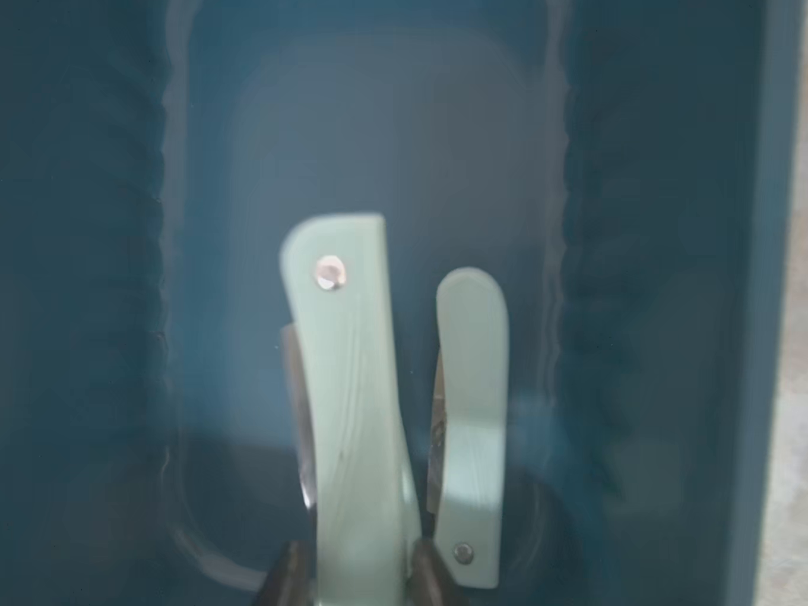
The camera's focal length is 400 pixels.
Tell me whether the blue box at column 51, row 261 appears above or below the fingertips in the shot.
Above.

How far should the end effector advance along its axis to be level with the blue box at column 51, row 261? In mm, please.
43 mm.

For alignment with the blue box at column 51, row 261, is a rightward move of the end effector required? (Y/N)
N.

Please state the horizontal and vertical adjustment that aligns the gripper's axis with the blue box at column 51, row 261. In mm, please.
Left 86 mm, up 53 mm.

